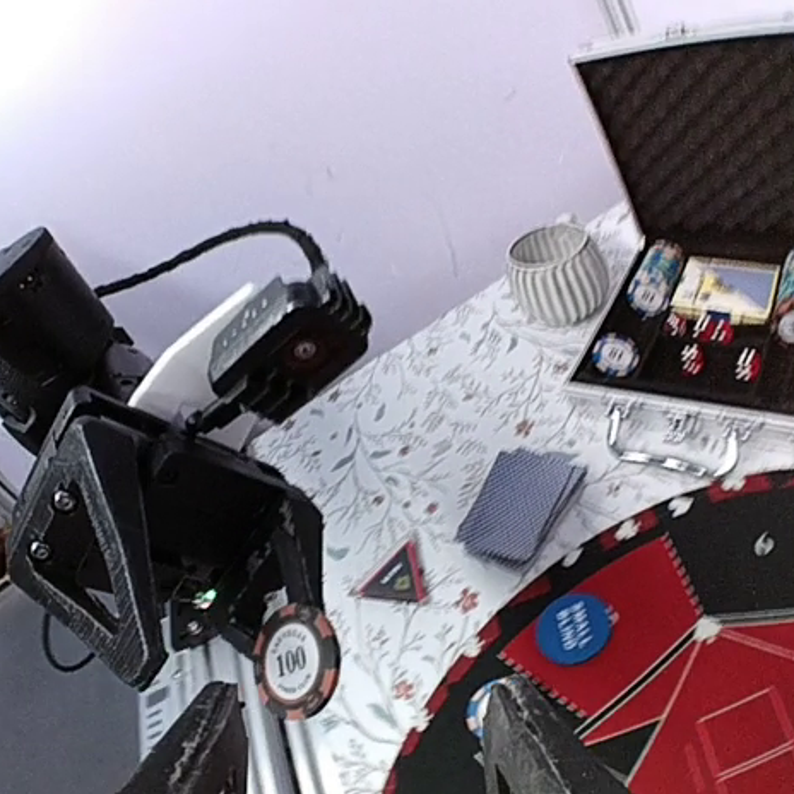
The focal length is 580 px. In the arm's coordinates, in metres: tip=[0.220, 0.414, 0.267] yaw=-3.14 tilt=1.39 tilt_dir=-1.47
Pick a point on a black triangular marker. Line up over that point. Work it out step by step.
Black triangular marker: at (397, 580)
Spot straight below the gripper: below the image
Gap right in the image ≈ -0.106 m
Gap up in the image ≈ 0.221 m
Image right, in the arm's axes = (cos(yaw), sin(yaw)) = (cos(-3.14), sin(-3.14)) = (-1.000, -0.002)
Image up, in the arm's axes = (-sin(yaw), cos(yaw)) = (0.002, -1.000)
Move = gap right × image right + gap up × image up = -0.106 × (-1.000, -0.002) + 0.221 × (0.002, -1.000) = (0.106, -0.221) m
Target = tip + move = (0.220, 0.414) + (0.106, -0.221) = (0.326, 0.193) m
Distance to move = √(0.106² + (-0.221)²) = 0.245 m
Lined up before moving (within 0.02 m)? 0.245 ≥ 0.02, so no
